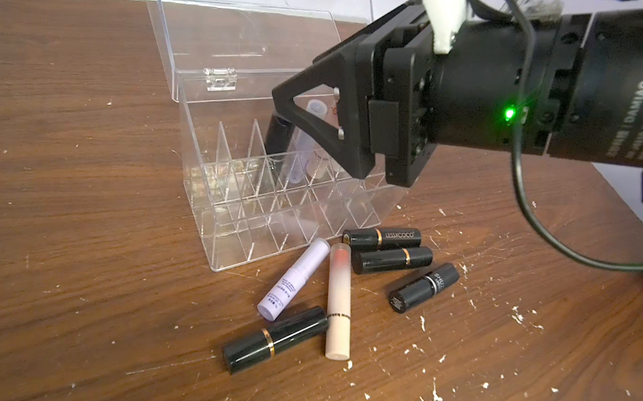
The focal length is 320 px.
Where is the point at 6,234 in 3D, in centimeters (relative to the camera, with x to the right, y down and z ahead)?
(-22.6, 2.3, 21.3)

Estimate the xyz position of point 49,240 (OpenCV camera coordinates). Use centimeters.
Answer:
(-20.1, 2.8, 22.0)

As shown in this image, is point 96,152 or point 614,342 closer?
point 96,152

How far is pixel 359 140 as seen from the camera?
0.18m

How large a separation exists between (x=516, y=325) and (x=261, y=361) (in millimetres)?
265

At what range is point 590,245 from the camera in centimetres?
45.1

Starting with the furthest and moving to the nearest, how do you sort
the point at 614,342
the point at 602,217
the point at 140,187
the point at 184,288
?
the point at 602,217 → the point at 614,342 → the point at 140,187 → the point at 184,288

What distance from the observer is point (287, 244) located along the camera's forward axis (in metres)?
0.28

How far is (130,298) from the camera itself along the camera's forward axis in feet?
0.71

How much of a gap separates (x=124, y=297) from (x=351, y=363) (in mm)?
178

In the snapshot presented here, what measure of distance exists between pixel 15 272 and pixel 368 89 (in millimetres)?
254

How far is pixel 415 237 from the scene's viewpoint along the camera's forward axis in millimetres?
317

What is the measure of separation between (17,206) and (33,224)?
1.9cm

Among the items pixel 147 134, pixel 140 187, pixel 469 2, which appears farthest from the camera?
pixel 147 134

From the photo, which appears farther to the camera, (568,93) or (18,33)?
(18,33)

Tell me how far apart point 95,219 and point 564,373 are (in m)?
0.45

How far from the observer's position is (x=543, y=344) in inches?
12.75

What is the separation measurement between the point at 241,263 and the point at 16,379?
6.05 inches

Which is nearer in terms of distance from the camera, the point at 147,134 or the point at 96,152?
the point at 96,152

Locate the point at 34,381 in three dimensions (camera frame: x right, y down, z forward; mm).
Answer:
(-175, 102, 173)

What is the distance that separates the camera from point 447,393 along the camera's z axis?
0.845ft

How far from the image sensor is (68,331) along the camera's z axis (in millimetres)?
193

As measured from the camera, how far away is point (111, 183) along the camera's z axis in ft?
0.86
